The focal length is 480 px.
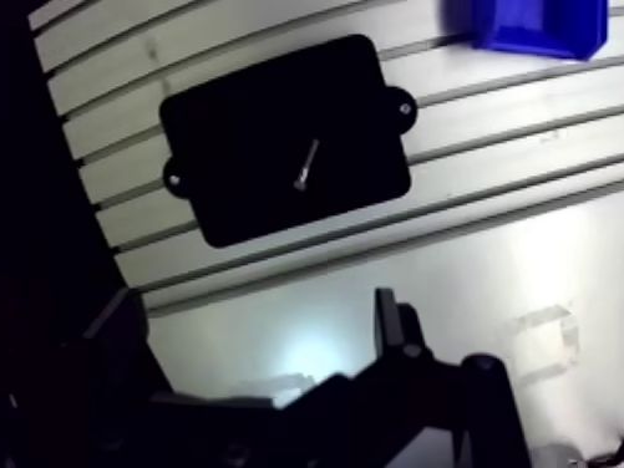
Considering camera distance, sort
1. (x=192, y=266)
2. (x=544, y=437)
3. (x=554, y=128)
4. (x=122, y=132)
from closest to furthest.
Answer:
(x=554, y=128) → (x=122, y=132) → (x=192, y=266) → (x=544, y=437)

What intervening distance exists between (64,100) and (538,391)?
611 millimetres

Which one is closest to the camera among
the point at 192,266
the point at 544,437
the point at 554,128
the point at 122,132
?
the point at 554,128

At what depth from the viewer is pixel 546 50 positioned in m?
0.353

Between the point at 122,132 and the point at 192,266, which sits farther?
the point at 192,266

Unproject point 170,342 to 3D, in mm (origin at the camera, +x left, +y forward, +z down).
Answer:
(157, 499, 118)

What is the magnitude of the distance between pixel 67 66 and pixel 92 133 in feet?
0.256

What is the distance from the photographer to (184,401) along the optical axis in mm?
104

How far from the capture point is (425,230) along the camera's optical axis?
0.451 metres

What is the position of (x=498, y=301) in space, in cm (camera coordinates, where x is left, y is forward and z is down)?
(-18.9, 45.6, 6.9)

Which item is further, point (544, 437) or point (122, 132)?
point (544, 437)

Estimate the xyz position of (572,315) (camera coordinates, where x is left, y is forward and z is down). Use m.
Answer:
(-0.280, 0.456, 0.087)

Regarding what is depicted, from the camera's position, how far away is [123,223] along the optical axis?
1.535 feet

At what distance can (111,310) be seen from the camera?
14.6cm

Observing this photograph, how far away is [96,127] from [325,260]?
267 millimetres

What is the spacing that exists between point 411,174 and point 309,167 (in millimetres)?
95

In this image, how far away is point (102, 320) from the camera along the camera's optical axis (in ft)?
0.461

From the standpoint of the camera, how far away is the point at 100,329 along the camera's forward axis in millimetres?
137

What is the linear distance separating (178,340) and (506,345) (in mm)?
354

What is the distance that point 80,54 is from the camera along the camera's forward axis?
411 mm

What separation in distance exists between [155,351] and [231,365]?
88mm

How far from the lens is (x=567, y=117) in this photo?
0.405 m

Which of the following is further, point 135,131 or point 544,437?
point 544,437
